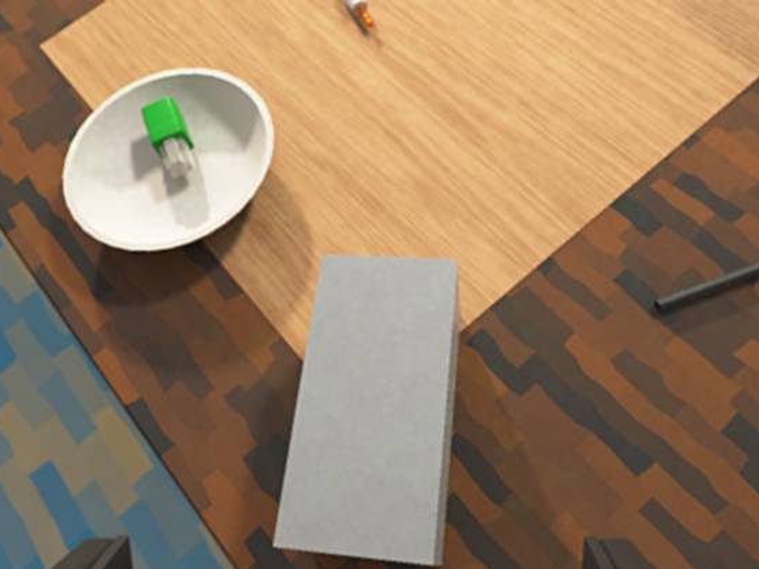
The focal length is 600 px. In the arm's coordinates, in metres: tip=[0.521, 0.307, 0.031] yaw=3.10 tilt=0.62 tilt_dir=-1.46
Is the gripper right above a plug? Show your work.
Plug: at (169, 135)
Going straight down, the gripper lands at: (393, 555)
Gap right in the image ~ -0.109 m
Gap up in the image ~ 0.184 m
Image right, in the arm's axes = (cos(yaw), sin(yaw)) = (cos(3.10), sin(3.10)) = (-0.999, 0.042)
Image up, in the arm's axes = (-sin(yaw), cos(yaw)) = (-0.042, -0.999)
Move = gap right * image right + gap up * image up = -0.109 * (-0.999, 0.042) + 0.184 * (-0.042, -0.999) = (0.101, -0.188) m
Goal = tip + move = (0.521, 0.307) + (0.101, -0.188) = (0.622, 0.119) m
Distance to move = sqrt(0.101**2 + (-0.188)**2) = 0.213 m
Lined up (within 0.02 m)? 0.213 >= 0.02, so no
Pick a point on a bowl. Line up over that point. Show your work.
Bowl: at (136, 178)
Going straight down, the gripper lands at: (393, 555)
Gap right in the image ~ -0.132 m
Gap up in the image ~ 0.174 m
Image right, in the arm's axes = (cos(yaw), sin(yaw)) = (cos(3.10), sin(3.10)) = (-0.999, 0.042)
Image up, in the arm's axes = (-sin(yaw), cos(yaw)) = (-0.042, -0.999)
Move = gap right * image right + gap up * image up = -0.132 * (-0.999, 0.042) + 0.174 * (-0.042, -0.999) = (0.125, -0.179) m
Goal = tip + move = (0.521, 0.307) + (0.125, -0.179) = (0.646, 0.128) m
Distance to move = sqrt(0.125**2 + (-0.179)**2) = 0.218 m
Lined up to begin with (within 0.02 m)? 0.218 >= 0.02, so no
